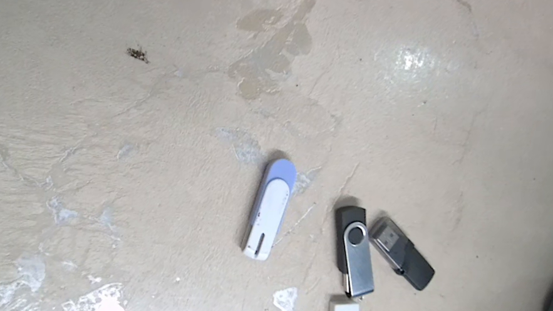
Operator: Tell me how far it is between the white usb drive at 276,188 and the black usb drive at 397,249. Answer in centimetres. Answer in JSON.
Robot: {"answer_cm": 9.3}
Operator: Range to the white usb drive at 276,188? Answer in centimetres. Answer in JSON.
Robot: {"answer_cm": 25.4}
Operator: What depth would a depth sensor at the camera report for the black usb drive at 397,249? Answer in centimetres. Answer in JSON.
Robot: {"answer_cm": 27.5}
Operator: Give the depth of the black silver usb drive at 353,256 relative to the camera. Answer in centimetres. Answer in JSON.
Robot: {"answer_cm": 26.6}
